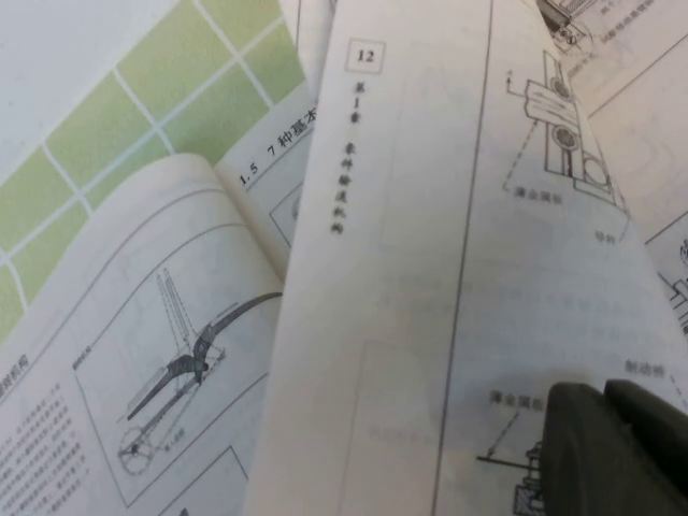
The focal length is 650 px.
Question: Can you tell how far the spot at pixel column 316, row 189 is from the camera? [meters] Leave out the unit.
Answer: 0.173

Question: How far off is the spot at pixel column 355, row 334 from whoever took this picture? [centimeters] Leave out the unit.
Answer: 15.8

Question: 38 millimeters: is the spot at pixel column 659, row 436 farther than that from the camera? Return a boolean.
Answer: True

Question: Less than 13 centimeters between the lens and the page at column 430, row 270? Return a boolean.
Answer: False

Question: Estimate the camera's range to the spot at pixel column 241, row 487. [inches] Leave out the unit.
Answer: 7.8

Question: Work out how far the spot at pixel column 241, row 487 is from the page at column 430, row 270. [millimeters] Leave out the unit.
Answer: 92

